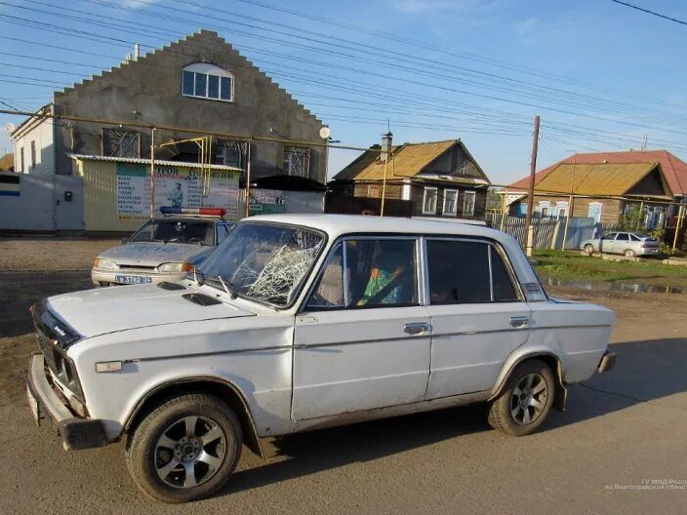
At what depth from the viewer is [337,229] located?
3.81 meters

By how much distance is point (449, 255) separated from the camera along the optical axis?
169 inches

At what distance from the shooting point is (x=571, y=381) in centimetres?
493

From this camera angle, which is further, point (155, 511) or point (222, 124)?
point (222, 124)

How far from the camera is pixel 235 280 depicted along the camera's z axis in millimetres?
3957

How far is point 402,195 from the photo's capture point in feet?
106

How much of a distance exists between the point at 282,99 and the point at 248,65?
2.43 meters

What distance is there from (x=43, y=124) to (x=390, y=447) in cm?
2593

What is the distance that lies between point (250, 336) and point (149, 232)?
6693 millimetres

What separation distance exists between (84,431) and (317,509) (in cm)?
142

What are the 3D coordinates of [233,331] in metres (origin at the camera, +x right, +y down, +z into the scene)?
(-0.66, 0.44, 3.25)

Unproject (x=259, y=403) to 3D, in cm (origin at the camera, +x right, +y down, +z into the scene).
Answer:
(-52, 90, 335)

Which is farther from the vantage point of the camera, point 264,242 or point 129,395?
point 264,242

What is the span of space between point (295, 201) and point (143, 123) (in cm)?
817

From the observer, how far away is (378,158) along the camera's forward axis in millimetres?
34070

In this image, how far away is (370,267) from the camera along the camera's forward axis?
12.9 feet

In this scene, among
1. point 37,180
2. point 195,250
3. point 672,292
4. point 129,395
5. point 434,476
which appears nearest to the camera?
point 129,395

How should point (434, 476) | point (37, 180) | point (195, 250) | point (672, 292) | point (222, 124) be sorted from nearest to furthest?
1. point (434, 476)
2. point (195, 250)
3. point (672, 292)
4. point (37, 180)
5. point (222, 124)

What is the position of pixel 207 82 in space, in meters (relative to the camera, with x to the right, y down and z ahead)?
(-6.82, -8.77, 27.15)

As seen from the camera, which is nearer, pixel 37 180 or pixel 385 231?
pixel 385 231

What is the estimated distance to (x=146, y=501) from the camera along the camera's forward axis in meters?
3.22

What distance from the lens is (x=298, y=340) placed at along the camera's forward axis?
3.44 m

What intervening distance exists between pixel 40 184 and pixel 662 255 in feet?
104
